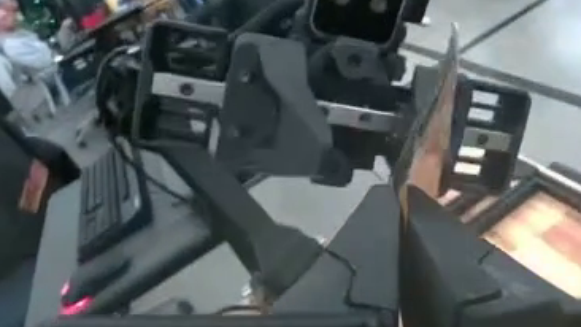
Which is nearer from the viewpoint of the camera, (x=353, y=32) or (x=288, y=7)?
(x=353, y=32)

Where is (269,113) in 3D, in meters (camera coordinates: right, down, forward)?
(-0.008, -0.021, 0.220)

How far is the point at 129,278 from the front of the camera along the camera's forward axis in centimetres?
91.8

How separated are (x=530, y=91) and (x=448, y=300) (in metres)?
2.674

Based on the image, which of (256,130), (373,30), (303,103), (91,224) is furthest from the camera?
(91,224)

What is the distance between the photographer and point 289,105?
0.193 meters

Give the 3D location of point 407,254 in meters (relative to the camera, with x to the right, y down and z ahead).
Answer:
(0.019, 0.015, 0.084)

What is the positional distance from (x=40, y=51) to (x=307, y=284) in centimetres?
457.0

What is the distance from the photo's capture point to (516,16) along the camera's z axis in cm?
312.0

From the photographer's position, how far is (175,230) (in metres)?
0.962

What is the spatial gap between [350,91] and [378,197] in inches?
6.04

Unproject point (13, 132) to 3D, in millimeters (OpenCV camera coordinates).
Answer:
(-994, -117, 1967)

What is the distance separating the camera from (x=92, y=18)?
150.00 inches

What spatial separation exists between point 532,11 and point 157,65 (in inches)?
133.25

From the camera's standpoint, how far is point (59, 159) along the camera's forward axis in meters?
2.026

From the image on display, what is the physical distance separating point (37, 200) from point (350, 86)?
6.515ft

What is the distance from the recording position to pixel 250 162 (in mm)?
221

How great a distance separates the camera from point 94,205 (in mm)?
1150

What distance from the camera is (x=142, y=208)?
1047mm

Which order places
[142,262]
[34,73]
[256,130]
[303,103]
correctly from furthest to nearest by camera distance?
[34,73] > [142,262] > [256,130] > [303,103]

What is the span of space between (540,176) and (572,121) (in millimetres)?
1650

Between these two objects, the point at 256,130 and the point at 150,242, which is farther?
the point at 150,242

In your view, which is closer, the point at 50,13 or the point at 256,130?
the point at 256,130
